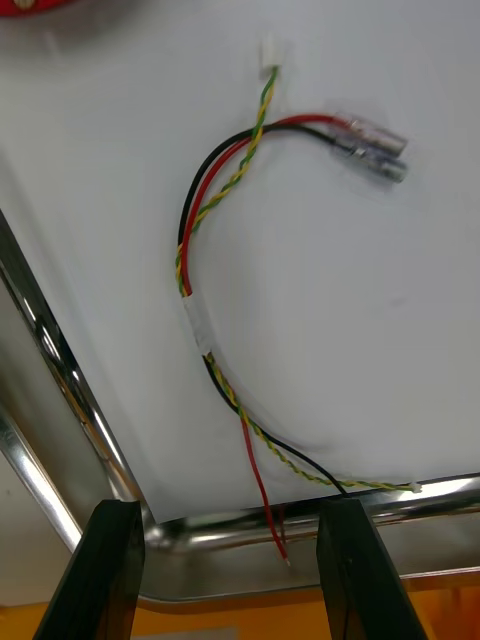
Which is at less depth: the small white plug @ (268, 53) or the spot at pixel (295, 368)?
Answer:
small white plug @ (268, 53)
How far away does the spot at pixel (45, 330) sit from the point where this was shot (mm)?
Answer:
149
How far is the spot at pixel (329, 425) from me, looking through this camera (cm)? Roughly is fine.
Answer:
16
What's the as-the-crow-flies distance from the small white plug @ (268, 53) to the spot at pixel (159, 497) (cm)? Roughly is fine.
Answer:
18
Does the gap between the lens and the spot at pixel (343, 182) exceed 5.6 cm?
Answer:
yes
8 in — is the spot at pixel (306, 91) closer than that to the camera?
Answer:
yes
